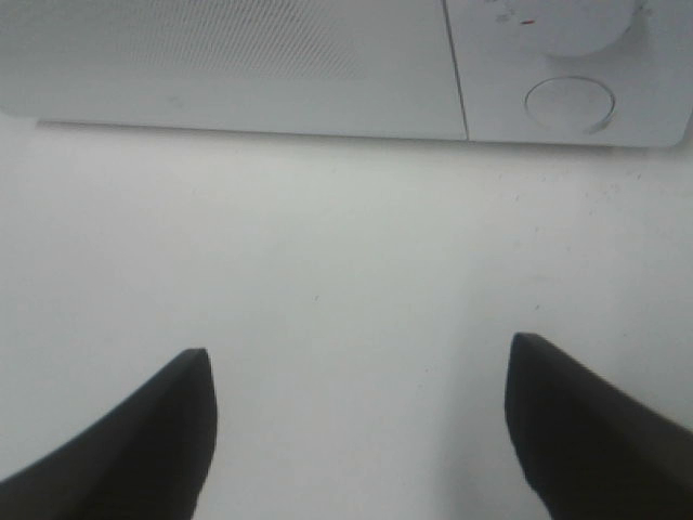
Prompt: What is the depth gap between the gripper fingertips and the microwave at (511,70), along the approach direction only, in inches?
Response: 5.2 in

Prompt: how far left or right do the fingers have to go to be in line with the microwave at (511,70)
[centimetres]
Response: right by 7.1 cm

